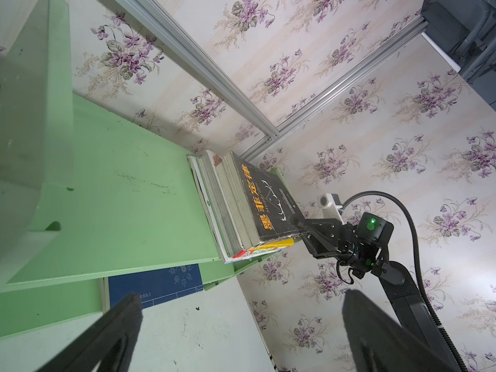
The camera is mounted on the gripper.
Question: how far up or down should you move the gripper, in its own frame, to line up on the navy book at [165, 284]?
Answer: down 22.2 cm

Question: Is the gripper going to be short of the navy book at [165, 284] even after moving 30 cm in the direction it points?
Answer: no

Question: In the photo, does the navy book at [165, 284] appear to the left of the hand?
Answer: yes

